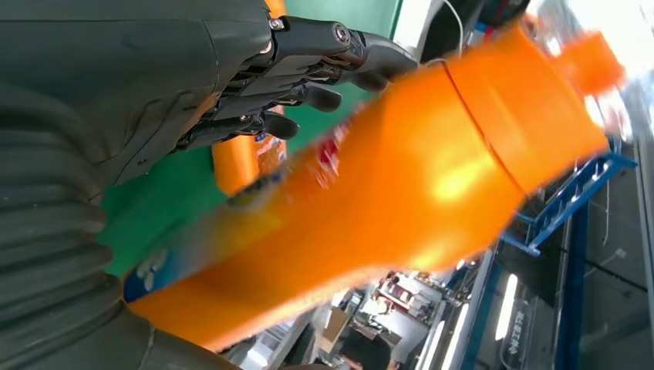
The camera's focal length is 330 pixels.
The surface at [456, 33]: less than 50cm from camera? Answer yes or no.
No.
